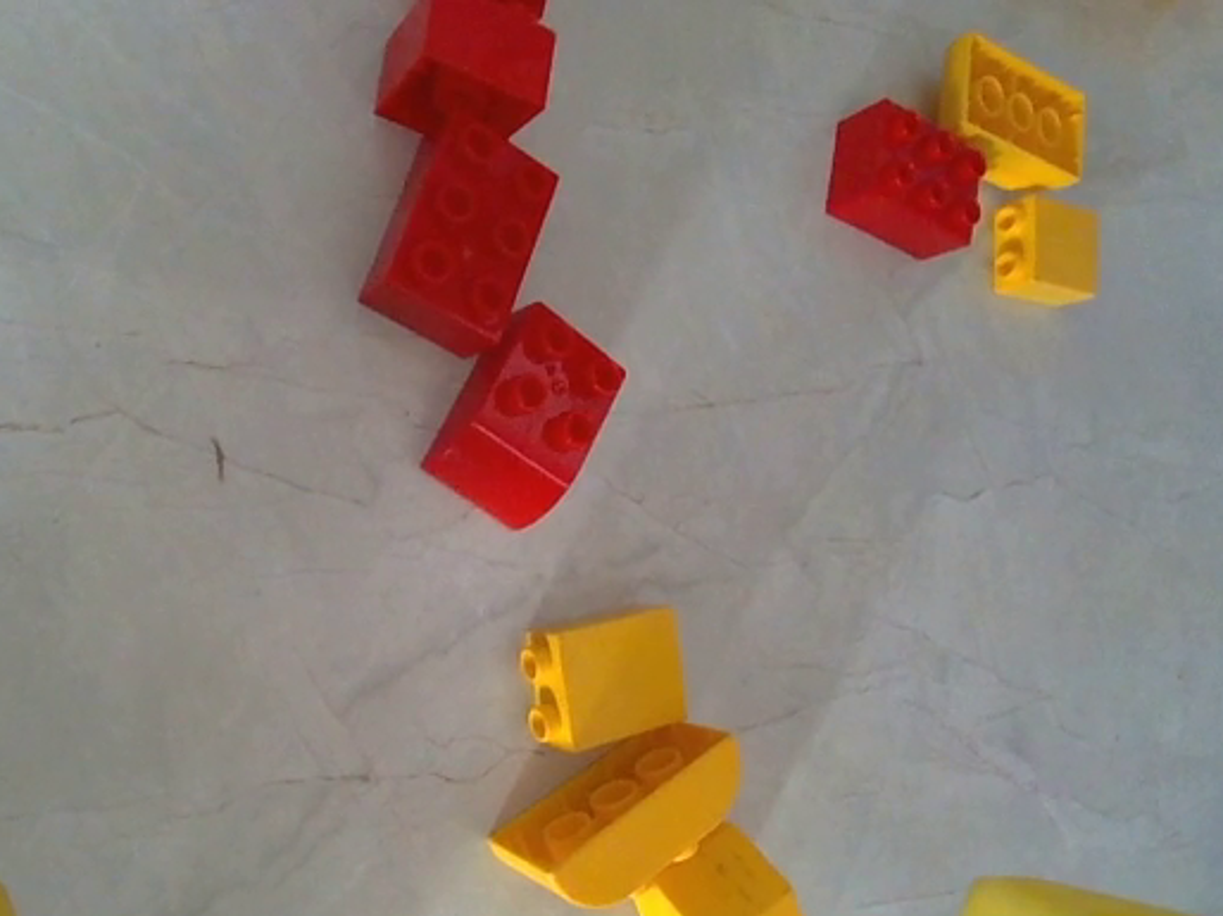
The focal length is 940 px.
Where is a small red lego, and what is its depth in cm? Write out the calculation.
Location: (458, 243)
Edge pixels: (423, 335), (503, 138)
Apparent span = sqrt((503 - 423)^2 + (335 - 138)^2) = 213 px
True span ≈ 5.0 cm
Depth = focal length * true span / apparent span = 940 * 5.0 / 213 = 22.1 cm
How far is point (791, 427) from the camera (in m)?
0.294
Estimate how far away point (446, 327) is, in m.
0.225
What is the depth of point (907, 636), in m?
0.320
